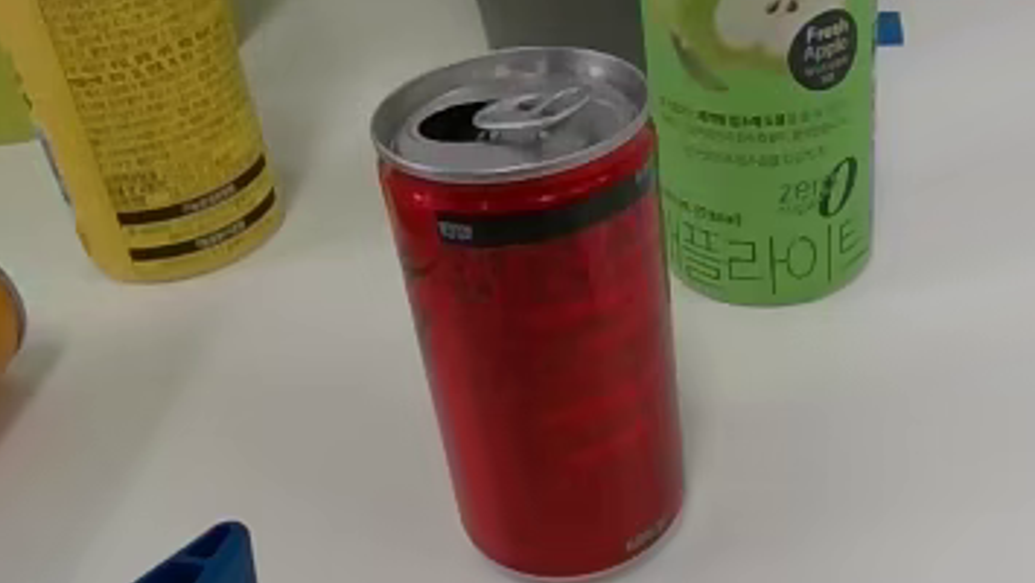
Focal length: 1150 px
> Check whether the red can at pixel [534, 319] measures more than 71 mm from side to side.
No.
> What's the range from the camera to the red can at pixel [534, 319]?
20.6 cm from the camera.
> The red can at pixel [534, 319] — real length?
Best guess, 11.3 cm.
